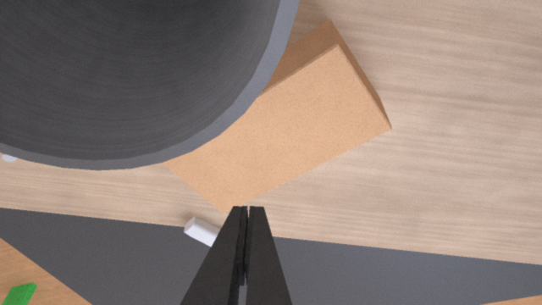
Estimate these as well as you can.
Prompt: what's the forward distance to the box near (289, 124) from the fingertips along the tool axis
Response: 5 cm.

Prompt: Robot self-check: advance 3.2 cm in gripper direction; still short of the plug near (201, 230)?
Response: Yep.

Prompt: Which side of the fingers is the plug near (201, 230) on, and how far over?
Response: Left 4 cm.

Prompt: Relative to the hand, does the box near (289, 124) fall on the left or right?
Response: Right.

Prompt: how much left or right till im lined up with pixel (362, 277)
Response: Right 8 cm.

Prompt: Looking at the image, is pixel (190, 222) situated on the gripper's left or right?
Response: Left.

